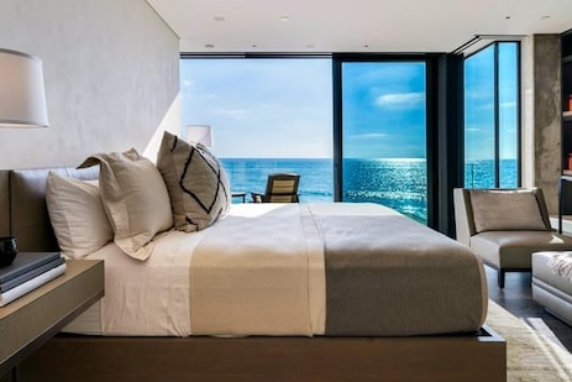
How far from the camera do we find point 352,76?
20.1ft

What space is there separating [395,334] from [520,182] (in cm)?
446

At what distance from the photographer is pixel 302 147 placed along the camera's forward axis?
498 inches

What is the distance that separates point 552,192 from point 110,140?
203 inches

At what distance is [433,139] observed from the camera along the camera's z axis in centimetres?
635

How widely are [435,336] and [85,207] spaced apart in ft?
5.64

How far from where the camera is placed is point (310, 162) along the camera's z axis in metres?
17.7

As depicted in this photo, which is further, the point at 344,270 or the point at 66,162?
the point at 66,162

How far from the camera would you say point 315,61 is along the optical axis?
242 inches

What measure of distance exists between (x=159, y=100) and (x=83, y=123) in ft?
5.77

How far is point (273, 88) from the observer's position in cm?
1287

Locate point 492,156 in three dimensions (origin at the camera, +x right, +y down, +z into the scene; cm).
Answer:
(280, -48, 594)

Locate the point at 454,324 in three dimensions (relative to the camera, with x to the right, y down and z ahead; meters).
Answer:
(0.73, 0.58, 1.94)

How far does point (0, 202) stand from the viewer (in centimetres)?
179

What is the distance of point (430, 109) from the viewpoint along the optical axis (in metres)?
6.31

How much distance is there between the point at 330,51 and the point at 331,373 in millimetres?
4728

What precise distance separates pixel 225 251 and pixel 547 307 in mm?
2390

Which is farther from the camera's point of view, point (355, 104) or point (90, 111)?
point (355, 104)

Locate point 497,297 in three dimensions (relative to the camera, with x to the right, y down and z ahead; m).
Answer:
(1.67, 0.83, 3.53)

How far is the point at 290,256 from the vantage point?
1961 millimetres

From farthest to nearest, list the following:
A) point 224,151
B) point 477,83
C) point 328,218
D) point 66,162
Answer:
1. point 224,151
2. point 477,83
3. point 328,218
4. point 66,162

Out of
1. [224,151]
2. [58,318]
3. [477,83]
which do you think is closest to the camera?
[58,318]

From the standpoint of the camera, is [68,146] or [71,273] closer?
[71,273]
